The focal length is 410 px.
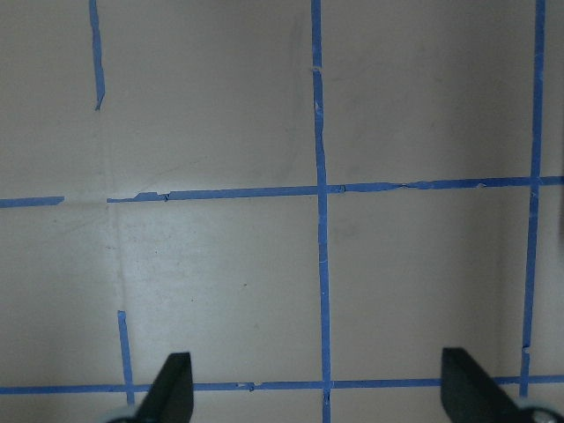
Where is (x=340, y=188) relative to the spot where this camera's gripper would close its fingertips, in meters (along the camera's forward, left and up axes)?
(0.303, -0.050, 0.083)

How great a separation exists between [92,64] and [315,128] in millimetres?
257

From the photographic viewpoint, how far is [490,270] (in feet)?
1.543

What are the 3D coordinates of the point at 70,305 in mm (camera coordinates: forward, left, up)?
(494, 264, -118)

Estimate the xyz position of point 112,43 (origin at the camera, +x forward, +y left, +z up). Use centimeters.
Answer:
(44.7, 19.2, 18.2)

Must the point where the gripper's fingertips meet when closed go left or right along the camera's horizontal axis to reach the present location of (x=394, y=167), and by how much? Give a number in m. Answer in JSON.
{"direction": "right", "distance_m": 0.109}

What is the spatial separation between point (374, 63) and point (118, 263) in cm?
37.3

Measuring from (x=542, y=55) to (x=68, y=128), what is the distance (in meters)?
0.528

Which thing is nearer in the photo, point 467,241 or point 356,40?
point 356,40

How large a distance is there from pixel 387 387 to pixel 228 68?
1.375 feet

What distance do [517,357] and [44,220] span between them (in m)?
0.585

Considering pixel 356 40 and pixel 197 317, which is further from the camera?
pixel 197 317

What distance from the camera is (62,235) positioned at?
18.96 inches

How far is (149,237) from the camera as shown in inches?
18.82

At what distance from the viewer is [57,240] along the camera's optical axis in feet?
1.583

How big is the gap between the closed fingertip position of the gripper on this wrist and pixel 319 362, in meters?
0.359

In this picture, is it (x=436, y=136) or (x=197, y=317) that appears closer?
(x=436, y=136)

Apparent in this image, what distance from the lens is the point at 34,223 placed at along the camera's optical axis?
480mm

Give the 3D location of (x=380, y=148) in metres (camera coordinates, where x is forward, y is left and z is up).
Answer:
(0.454, -0.104, 0.067)

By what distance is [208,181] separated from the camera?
1.530ft

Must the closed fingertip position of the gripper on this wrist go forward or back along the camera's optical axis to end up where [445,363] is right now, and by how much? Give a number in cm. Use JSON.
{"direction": "back", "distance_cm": 1.9}

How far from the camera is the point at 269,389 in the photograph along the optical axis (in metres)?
0.502

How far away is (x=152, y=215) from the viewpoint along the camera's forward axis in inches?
18.67

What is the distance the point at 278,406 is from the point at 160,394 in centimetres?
43.4

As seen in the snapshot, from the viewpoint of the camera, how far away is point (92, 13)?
17.45 inches
